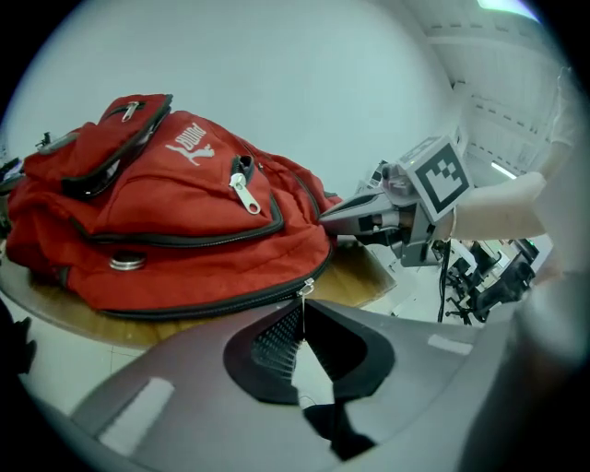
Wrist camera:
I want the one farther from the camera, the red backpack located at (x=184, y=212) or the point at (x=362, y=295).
point at (x=362, y=295)

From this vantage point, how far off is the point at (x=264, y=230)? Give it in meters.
0.139

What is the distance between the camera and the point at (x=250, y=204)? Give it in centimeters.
13.0

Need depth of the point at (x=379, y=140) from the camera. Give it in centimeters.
100.8

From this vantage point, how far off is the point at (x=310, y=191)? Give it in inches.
10.5

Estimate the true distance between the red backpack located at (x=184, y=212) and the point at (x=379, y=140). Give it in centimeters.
149.4

